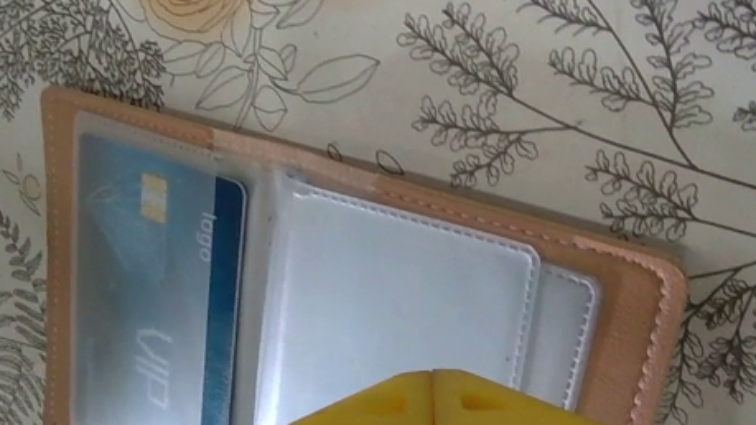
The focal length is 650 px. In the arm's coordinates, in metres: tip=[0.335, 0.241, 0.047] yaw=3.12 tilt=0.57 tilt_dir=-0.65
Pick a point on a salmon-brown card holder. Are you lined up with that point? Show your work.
Salmon-brown card holder: at (378, 274)
Going straight down, the gripper lands at: (510, 325)
Error right in the image ≈ -0.029 m
Error up in the image ≈ 0.006 m
Image right, in the arm's axes = (cos(yaw), sin(yaw)) = (cos(3.12), sin(3.12)) = (-1.000, 0.022)
Image up, in the arm's axes = (-sin(yaw), cos(yaw)) = (-0.022, -1.000)
Move = error right · image right + error up · image up = -0.029 · (-1.000, 0.022) + 0.006 · (-0.022, -1.000) = (0.029, -0.007) m
New position = tip + move = (0.335, 0.241) + (0.029, -0.007) = (0.364, 0.234) m
Length of the move = √(0.029² + (-0.007)²) = 0.030 m
Lined up (within 0.02 m)? 0.030 ≥ 0.02, so no
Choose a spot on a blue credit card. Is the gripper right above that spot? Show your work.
Blue credit card: at (158, 219)
Going straight down, the gripper lands at: (510, 325)
Error right in the image ≈ -0.092 m
Error up in the image ≈ 0.013 m
Image right, in the arm's axes = (cos(yaw), sin(yaw)) = (cos(3.12), sin(3.12)) = (-1.000, 0.022)
Image up, in the arm's axes = (-sin(yaw), cos(yaw)) = (-0.022, -1.000)
Move = error right · image right + error up · image up = -0.092 · (-1.000, 0.022) + 0.013 · (-0.022, -1.000) = (0.092, -0.015) m
New position = tip + move = (0.335, 0.241) + (0.092, -0.015) = (0.427, 0.226) m
Length of the move = √(0.092² + (-0.015)²) = 0.093 m
Lined up (within 0.02 m)? 0.093 ≥ 0.02, so no
